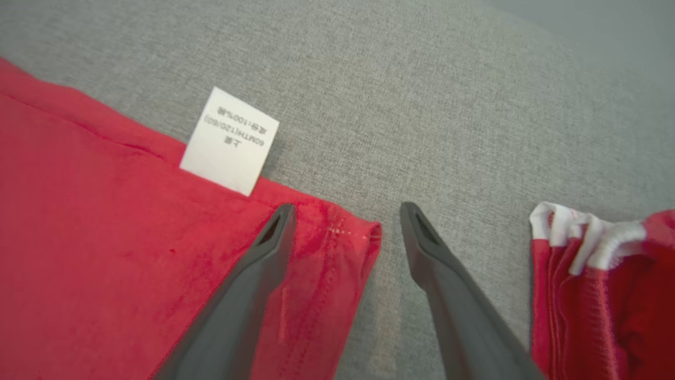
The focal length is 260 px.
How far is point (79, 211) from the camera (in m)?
0.094
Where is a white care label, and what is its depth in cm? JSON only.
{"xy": [235, 130], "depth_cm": 9.5}
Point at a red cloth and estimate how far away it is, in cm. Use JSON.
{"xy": [127, 235], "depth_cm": 9.5}
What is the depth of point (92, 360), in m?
0.082
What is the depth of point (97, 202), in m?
0.096
